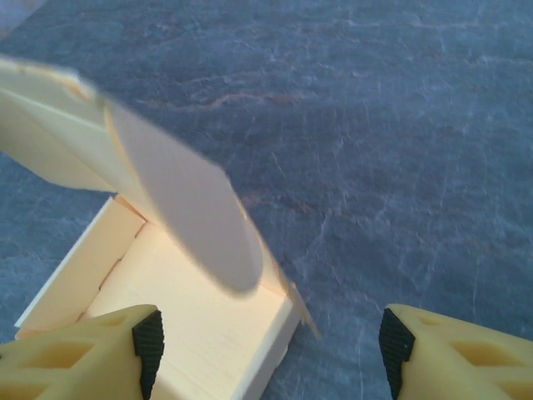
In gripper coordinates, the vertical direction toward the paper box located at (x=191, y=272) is down.
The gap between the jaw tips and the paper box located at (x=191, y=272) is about 15 cm.
